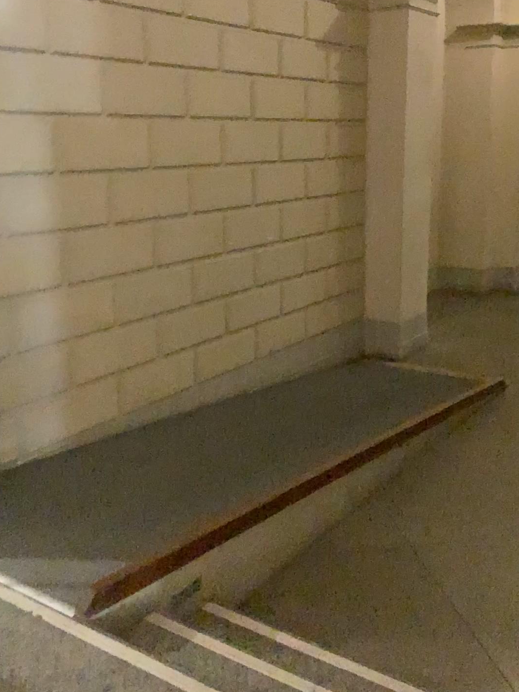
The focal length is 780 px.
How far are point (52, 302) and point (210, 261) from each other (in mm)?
1249

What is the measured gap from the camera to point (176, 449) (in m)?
4.25

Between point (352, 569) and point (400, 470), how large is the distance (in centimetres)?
106

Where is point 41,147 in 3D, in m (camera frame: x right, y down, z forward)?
(-1.05, -0.95, 3.72)

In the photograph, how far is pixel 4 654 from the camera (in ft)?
7.92

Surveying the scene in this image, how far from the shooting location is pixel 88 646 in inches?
95.7

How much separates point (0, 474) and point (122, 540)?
989 millimetres

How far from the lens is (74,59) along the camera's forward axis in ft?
12.5

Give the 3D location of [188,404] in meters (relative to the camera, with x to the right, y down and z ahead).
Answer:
(-0.45, 0.37, 4.95)

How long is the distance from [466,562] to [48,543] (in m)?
1.85

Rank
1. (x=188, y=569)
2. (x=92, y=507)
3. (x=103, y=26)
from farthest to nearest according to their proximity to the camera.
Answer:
(x=103, y=26) → (x=92, y=507) → (x=188, y=569)

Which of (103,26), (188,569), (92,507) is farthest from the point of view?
(103,26)

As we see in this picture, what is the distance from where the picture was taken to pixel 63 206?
12.7 ft

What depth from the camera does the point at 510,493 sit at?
4.28 metres

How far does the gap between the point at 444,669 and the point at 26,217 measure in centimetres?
264

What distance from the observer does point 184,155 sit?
4.56m

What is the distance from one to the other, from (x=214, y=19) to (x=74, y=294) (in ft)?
6.24

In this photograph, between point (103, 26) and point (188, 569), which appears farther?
point (103, 26)

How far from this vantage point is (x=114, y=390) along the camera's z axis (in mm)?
4388

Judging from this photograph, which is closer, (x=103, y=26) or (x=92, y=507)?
(x=92, y=507)

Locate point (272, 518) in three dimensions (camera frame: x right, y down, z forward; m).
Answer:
(0.06, 0.75, 3.49)

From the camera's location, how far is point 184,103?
450cm
